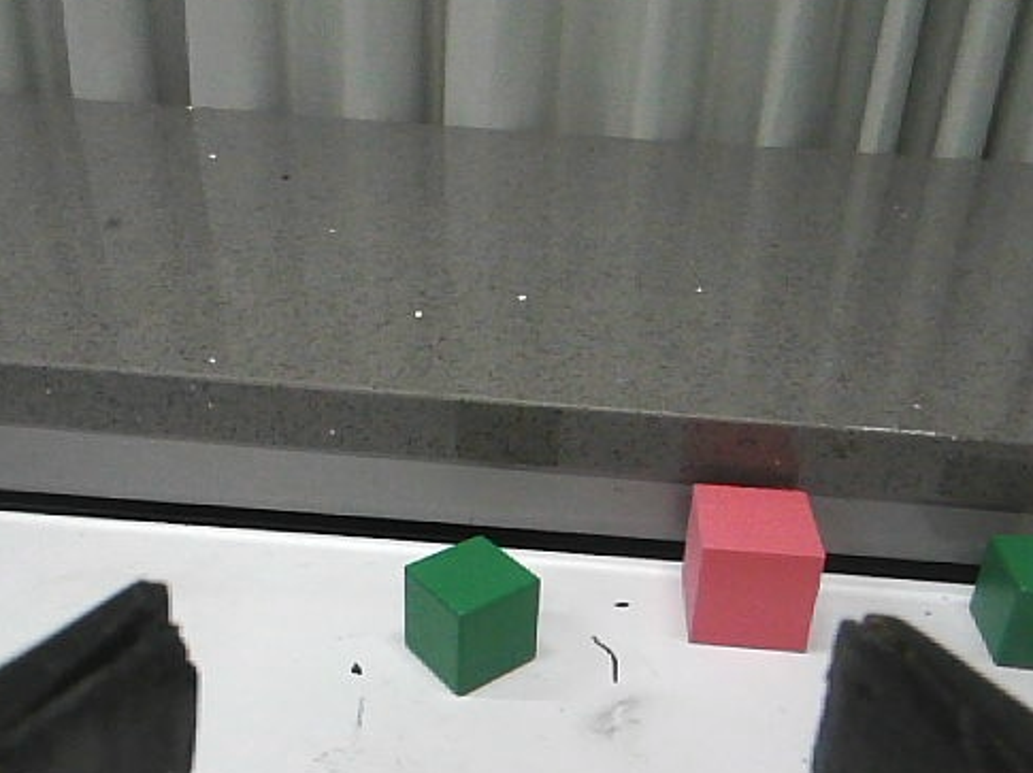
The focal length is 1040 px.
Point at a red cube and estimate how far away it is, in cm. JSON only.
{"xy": [755, 552], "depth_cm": 50.7}
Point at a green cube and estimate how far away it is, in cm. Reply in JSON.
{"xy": [471, 601], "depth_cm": 48.0}
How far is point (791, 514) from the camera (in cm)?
53.6
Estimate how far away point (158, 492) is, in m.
0.612
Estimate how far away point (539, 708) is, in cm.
49.1
